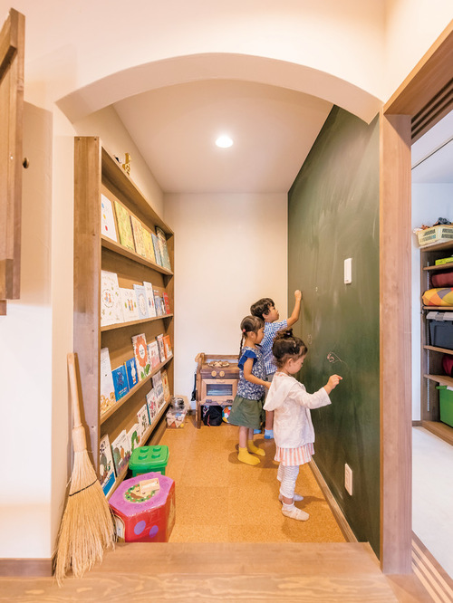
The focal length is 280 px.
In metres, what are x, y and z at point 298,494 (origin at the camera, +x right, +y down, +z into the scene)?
(0.47, 1.27, 1.87)

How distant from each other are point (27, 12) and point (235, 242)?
2.39 metres

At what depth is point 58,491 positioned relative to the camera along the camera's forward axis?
1.20m

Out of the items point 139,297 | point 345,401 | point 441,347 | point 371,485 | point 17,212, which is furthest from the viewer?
point 441,347

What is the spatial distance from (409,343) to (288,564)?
1059 millimetres

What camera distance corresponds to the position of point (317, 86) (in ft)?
4.30

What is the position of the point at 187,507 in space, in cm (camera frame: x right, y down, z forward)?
(-24, 127, 175)

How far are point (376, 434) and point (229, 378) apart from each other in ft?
5.78

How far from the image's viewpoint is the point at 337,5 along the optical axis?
1.22 metres

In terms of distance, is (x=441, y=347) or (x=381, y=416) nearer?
(x=381, y=416)

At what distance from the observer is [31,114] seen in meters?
1.18

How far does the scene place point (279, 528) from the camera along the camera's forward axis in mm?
1577

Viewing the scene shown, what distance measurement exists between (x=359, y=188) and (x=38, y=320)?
1.63 meters

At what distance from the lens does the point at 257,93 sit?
177 centimetres

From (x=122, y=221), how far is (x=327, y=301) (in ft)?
4.84

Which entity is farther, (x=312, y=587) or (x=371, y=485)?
(x=371, y=485)

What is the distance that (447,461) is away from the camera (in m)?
2.24

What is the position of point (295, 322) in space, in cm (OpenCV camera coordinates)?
(68, 21, 276)

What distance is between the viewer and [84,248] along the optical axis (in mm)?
1329

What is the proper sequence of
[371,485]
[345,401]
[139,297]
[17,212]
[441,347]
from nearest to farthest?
[17,212], [371,485], [345,401], [139,297], [441,347]

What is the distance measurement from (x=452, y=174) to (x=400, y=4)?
227 centimetres

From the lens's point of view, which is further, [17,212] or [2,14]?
[2,14]

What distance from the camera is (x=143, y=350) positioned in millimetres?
2279
